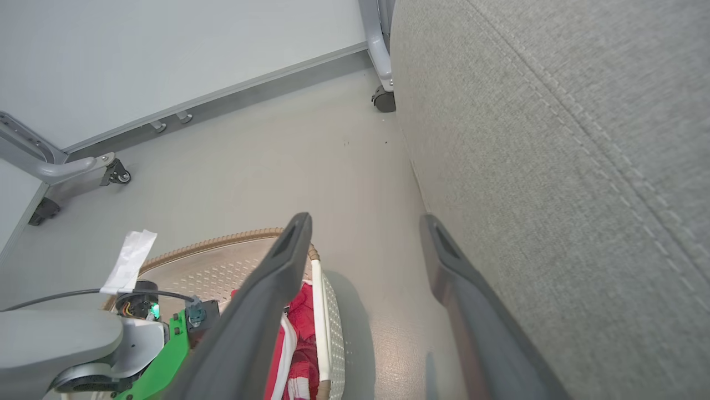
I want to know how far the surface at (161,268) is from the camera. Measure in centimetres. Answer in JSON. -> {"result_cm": 36.2}
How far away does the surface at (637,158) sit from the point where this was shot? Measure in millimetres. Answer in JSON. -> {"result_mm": 98}
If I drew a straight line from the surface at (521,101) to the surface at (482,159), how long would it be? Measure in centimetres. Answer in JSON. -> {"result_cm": 3.7}
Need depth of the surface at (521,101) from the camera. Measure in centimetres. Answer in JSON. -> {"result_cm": 14.2}
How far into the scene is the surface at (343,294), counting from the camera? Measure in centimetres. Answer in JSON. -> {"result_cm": 42.8}
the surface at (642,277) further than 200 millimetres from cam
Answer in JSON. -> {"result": false}
